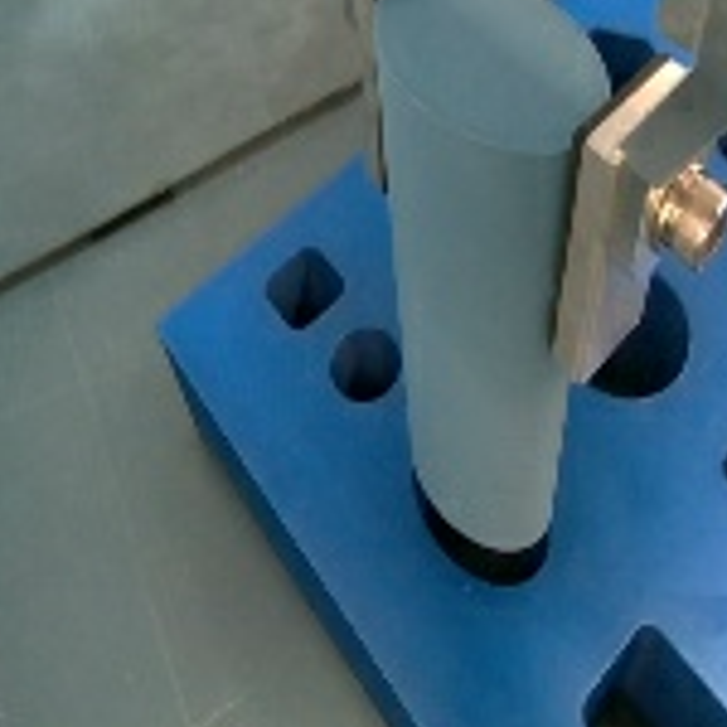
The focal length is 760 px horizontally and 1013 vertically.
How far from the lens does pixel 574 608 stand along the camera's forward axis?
198mm

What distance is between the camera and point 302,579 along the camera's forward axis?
241 millimetres

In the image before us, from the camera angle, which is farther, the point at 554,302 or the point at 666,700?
the point at 666,700

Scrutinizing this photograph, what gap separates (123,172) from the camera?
13.75 inches

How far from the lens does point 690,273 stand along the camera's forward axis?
24.3 cm

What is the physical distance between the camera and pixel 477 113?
0.111 m

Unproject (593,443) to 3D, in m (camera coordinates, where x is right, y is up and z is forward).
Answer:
(0.069, -0.018, 0.219)

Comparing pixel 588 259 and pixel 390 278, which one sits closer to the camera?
pixel 588 259

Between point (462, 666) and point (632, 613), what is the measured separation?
0.047m

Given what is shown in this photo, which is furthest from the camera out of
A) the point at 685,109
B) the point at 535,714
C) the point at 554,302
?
the point at 535,714

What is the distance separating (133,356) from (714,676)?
236mm

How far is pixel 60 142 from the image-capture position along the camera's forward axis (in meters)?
0.341

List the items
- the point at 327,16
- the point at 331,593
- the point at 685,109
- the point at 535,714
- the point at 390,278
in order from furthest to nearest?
the point at 327,16 > the point at 390,278 > the point at 331,593 > the point at 535,714 > the point at 685,109

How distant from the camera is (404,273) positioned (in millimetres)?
140

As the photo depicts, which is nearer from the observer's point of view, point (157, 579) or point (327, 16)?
point (157, 579)

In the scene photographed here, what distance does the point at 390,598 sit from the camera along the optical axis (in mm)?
206

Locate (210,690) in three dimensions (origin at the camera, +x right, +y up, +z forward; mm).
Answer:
(-49, -80, 252)

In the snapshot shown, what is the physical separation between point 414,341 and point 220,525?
152 mm

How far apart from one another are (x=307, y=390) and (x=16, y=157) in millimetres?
175

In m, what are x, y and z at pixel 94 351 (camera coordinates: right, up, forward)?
(-0.109, 0.004, 0.323)

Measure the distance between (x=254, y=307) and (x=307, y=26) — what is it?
0.493ft

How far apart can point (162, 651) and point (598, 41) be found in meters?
0.245

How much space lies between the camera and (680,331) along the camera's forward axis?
240 millimetres
